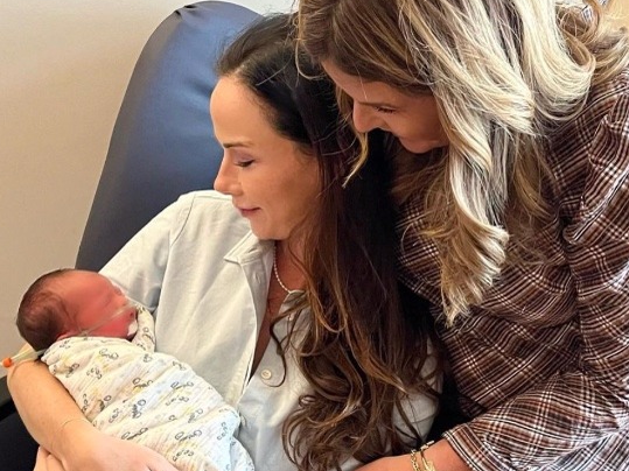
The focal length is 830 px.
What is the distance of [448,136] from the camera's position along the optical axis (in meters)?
0.60

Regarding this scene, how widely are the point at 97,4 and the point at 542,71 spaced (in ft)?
1.19

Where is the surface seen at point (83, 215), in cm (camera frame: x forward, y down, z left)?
(70, -2, 19)

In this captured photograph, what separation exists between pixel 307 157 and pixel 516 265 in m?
0.19

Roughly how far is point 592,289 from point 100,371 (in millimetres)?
390

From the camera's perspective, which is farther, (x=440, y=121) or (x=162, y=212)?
(x=162, y=212)

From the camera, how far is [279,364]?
727 millimetres

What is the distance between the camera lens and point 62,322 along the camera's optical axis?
63 centimetres

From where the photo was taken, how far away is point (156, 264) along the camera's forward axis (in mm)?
724

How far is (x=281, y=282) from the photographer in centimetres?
74

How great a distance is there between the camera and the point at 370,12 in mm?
562

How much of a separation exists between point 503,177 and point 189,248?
0.91 ft

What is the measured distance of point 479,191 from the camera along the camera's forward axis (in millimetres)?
624

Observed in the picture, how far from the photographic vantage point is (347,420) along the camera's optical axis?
72cm

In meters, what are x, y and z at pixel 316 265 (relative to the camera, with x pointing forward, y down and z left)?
(0.70, 0.03, 0.00)

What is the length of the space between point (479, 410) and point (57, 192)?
422 millimetres

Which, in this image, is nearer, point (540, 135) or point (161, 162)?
point (540, 135)

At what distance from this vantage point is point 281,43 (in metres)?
0.64

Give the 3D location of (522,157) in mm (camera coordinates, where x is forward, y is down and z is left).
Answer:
(641, -60, -161)

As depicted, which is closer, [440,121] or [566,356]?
[440,121]

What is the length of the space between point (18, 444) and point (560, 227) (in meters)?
0.47
